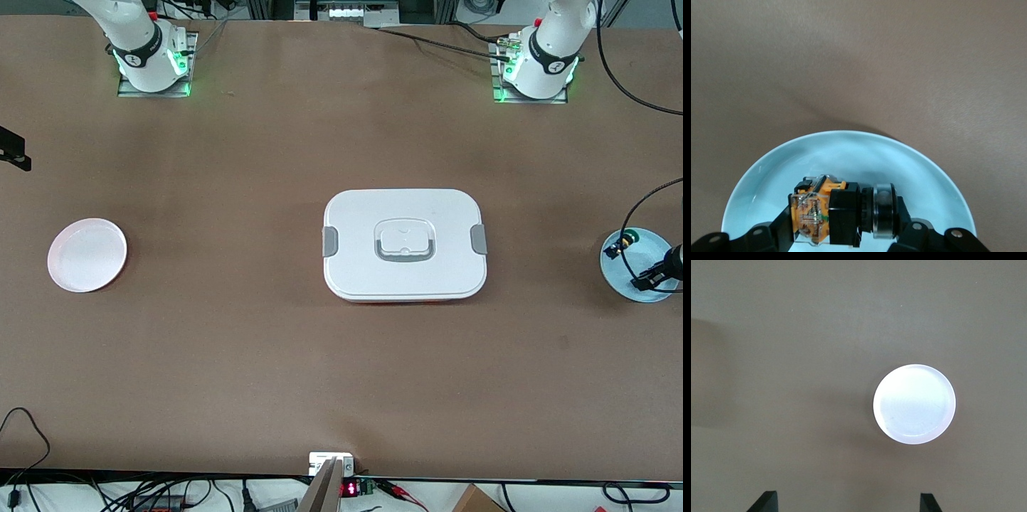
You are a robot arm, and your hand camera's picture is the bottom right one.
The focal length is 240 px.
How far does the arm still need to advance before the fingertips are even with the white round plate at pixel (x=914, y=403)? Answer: 407 mm
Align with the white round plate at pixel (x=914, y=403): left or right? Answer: right
